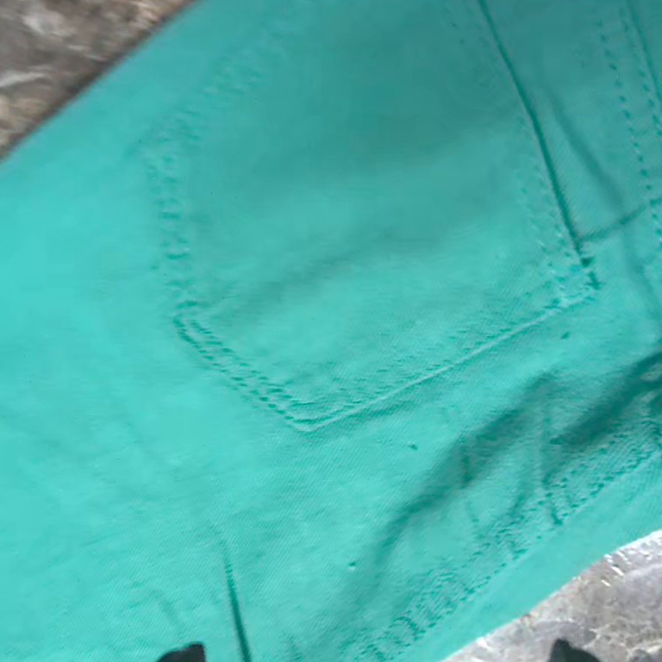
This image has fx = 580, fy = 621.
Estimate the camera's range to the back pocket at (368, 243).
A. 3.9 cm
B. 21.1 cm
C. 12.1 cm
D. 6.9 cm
B.
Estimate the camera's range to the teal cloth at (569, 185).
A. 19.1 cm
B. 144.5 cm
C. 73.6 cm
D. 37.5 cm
A.
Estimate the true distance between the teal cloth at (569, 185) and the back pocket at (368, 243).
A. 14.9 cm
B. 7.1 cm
B.
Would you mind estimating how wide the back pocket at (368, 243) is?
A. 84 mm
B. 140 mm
B.
